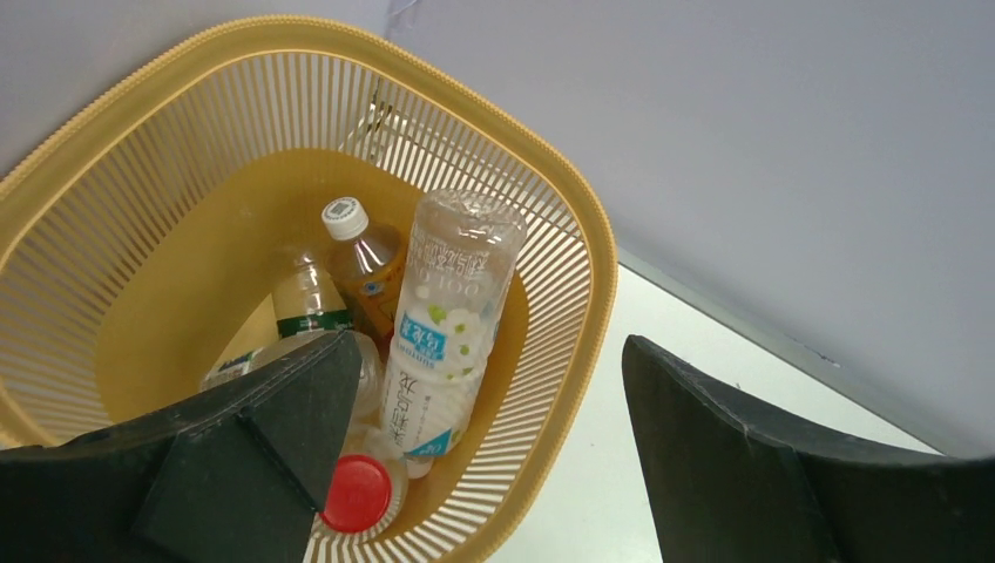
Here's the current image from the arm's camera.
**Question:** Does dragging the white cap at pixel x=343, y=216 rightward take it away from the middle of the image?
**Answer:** no

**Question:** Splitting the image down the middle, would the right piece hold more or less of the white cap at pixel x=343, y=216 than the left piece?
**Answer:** less

